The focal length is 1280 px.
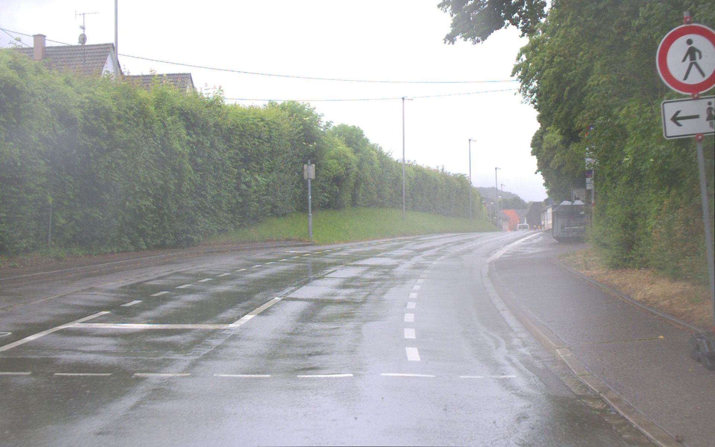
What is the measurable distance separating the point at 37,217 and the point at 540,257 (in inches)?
762

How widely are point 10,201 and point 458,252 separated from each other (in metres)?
17.6

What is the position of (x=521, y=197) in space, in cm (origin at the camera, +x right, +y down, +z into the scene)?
(145, -18, 1114)

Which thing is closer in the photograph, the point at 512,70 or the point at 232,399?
the point at 232,399

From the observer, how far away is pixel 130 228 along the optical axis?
3498cm

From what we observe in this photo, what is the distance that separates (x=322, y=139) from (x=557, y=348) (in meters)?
42.9

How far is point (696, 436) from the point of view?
841 cm

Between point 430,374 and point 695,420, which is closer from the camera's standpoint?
point 695,420

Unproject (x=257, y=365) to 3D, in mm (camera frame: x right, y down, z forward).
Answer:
(-916, 1371, 11981)

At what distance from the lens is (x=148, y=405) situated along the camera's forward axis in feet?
31.8

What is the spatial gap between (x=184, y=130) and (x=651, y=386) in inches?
1109

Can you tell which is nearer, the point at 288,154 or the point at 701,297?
the point at 701,297

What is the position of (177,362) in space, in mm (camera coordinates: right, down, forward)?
(-1703, 1365, 12198)

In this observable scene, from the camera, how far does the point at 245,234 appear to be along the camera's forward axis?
4533cm

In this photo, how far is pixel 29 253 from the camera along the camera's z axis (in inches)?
1120

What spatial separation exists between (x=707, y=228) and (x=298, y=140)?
35.9 m

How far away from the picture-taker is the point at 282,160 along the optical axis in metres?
49.3

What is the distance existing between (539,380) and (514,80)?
8.51ft

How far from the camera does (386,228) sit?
211 ft

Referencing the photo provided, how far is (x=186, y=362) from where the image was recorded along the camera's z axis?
40.2ft

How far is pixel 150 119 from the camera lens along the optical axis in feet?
114

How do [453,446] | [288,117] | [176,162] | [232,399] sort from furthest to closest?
[288,117], [176,162], [232,399], [453,446]

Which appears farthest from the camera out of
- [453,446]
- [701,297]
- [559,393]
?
[701,297]
